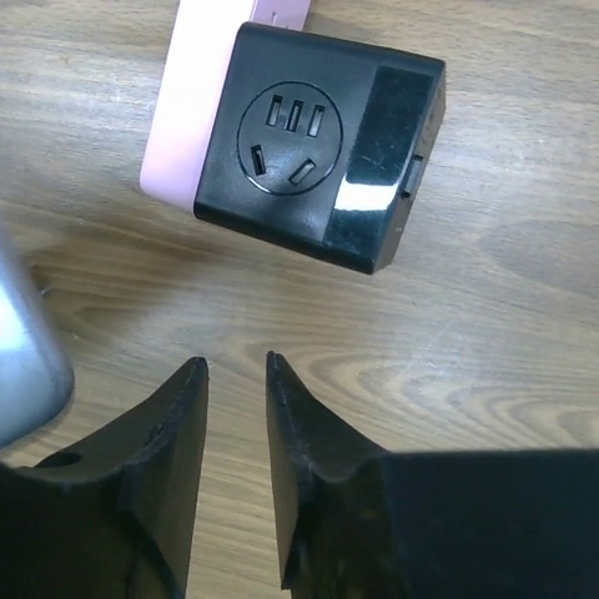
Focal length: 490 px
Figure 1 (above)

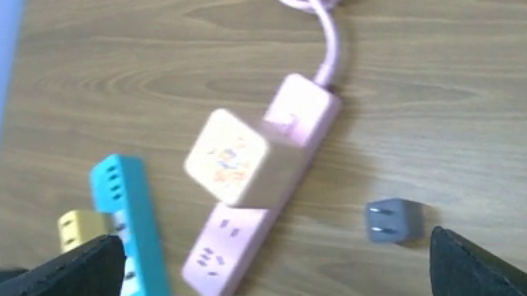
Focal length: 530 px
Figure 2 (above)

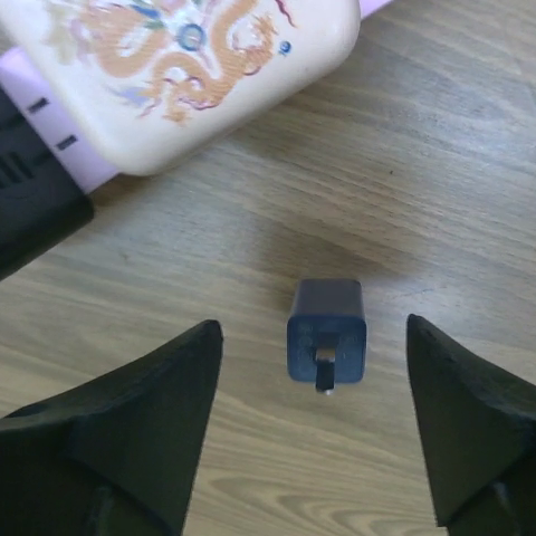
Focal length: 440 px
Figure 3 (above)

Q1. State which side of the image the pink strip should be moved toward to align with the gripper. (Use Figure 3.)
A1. right

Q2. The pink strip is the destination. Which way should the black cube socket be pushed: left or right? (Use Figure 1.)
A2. left

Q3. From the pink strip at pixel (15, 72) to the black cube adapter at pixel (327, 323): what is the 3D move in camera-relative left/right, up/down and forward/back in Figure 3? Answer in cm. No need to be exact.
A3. right by 9 cm, then down by 7 cm, then forward by 3 cm

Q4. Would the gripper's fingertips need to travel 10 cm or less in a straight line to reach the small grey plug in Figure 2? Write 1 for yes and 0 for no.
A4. 0

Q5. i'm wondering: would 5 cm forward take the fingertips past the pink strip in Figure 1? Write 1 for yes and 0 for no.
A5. 0

